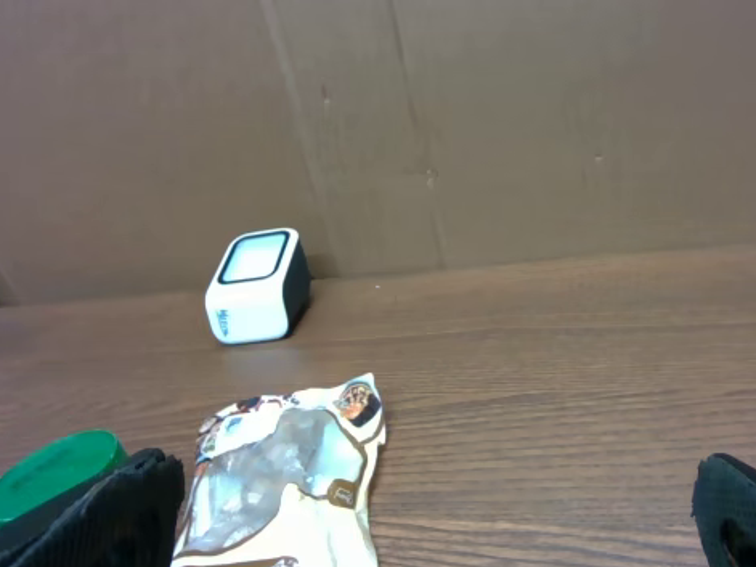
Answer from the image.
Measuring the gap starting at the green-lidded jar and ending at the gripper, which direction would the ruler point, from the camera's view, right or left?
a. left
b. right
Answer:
b. right
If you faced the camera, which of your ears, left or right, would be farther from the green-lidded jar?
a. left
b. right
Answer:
a. left
